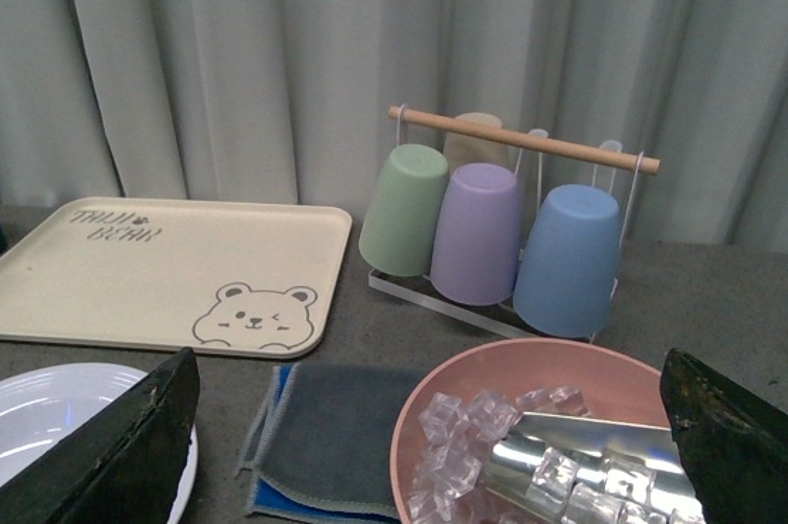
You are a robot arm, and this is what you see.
Q1. What's the approach distance from the fingertips to the plate in mm? No need to be exact.
A1. About 209 mm.

Q2. Give a pixel on the cloth, and its distance along the optical axis in mm.
A2. (329, 442), 413 mm

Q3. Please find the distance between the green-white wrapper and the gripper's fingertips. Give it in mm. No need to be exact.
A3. I can't spot any green-white wrapper.

